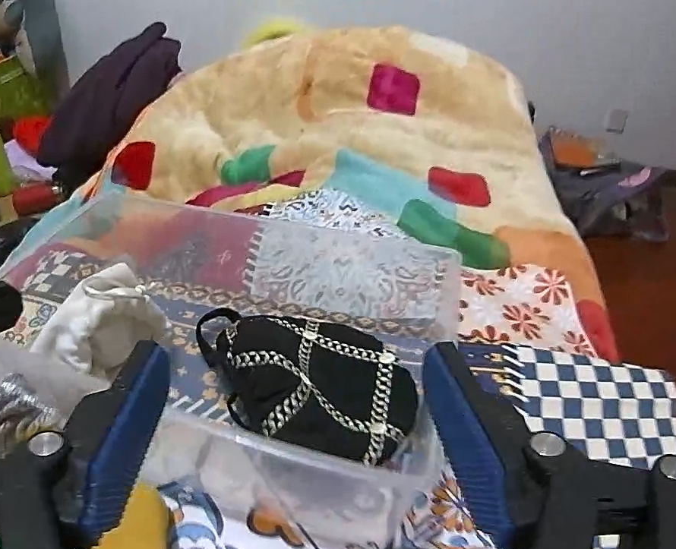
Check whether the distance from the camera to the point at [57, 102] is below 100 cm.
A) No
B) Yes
A

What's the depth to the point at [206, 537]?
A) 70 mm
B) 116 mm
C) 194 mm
C

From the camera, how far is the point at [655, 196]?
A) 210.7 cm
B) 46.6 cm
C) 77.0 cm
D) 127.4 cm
D

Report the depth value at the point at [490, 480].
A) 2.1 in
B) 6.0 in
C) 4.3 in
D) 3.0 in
D

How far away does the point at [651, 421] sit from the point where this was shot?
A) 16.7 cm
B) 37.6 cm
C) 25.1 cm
C

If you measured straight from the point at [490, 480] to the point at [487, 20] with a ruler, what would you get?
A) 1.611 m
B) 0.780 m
A

